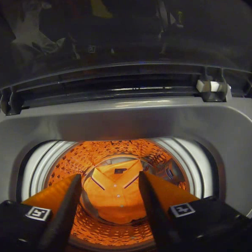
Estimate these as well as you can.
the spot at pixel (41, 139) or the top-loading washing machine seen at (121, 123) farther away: spot at pixel (41, 139)
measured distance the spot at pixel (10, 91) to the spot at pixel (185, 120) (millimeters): 202
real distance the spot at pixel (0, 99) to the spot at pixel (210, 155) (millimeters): 285
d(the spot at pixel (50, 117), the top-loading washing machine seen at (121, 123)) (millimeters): 73
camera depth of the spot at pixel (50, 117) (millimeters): 126
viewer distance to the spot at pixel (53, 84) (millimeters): 122
